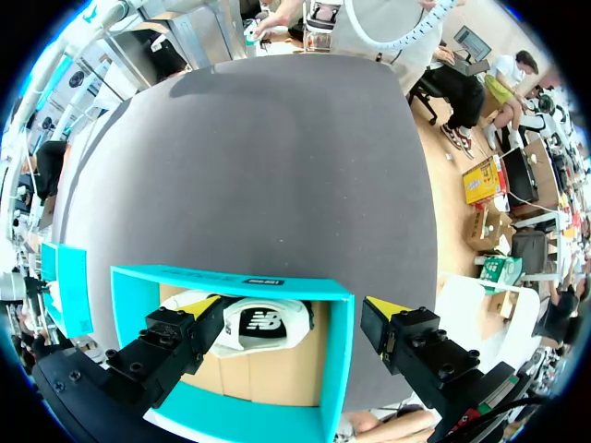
Tell me how far into the scene the shoe seen at (263, 325) sits, measured from the camera. I need it in millimeters. Leave out the unit. 277
camera to the surface at (244, 195) distance pls
I need it in millimeters. Leave out the unit. 366
Does the surface at (327, 286) or the surface at (417, 205) sit farther from the camera? surface at (417, 205)
The shoe seen at (263, 325) is how far from the surface at (417, 205)? I need it in millimeters. Leave out the unit. 374
Find the distance between the surface at (373, 173) and the camera. I need it in millimeters. Leave out the unit. 363
Please tell me the depth of the surface at (247, 331) as seen from the camera. I need it in millimeters. Leave out the unit. 274
